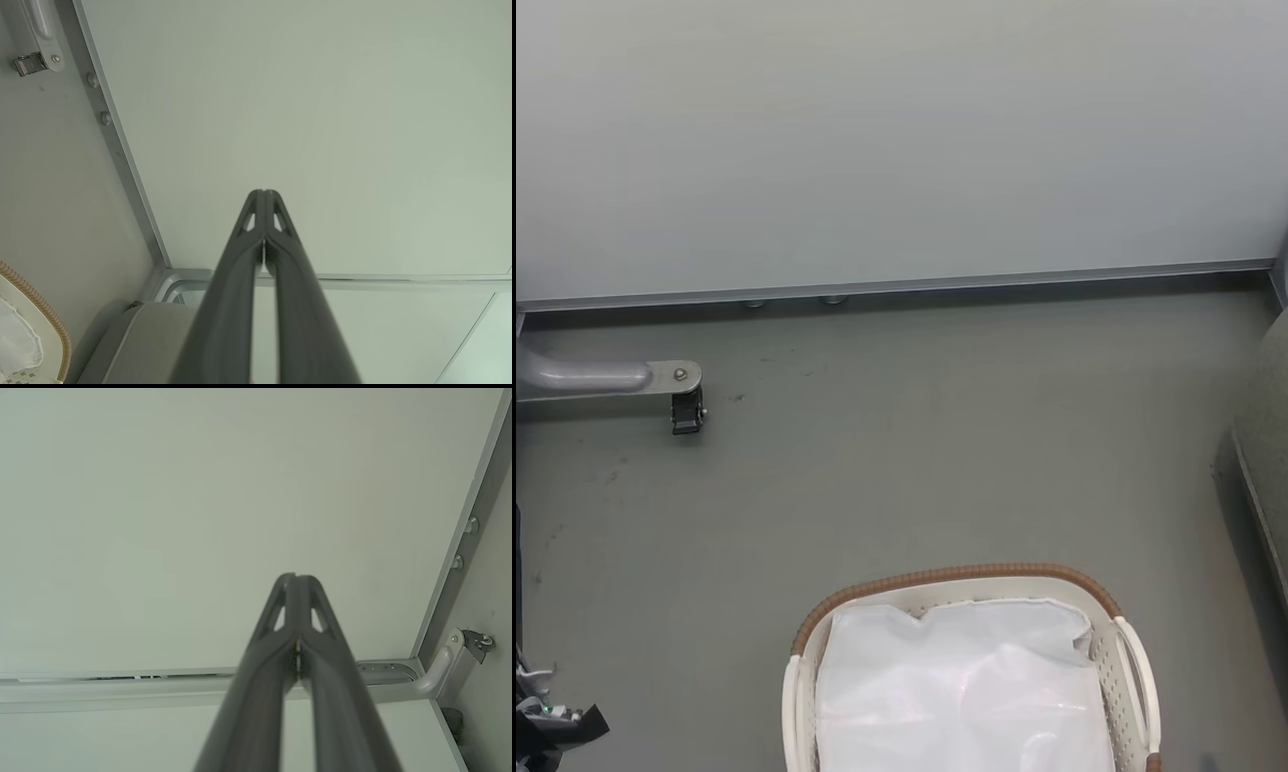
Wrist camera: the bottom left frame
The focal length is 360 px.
If I drew a straight line from the caster at x=477, y=643 to the spot at x=338, y=472, how long would it be in millimeters? No need to be exact. Spell it out.
Four hundred forty-four millimetres

The spot at x=221, y=586 and the spot at x=202, y=493: which is further from the camera?
The spot at x=221, y=586

Check whether the distance from the camera to the caster at x=477, y=643 exceeds 350 millimetres. (yes/no)
Yes

the depth at the spot at x=198, y=513 in millimeters? No need to be exact. Spell it out.
Six hundred eighty millimetres

Range to the spot at x=338, y=472 in millimeters? No need to be exact. Spell it out.
Six hundred thirty-five millimetres

From this vantage point, how far off is the spot at x=90, y=470 in millimeters? No need to be exact. Spell it out.
Six hundred twenty millimetres

The spot at x=425, y=543: less than 1100 millimetres from camera? (yes/no)
Yes

From the spot at x=427, y=454, how far is the spot at x=90, y=470 in millimeters? No need to be exact. Spell it out.
Five hundred ninety millimetres

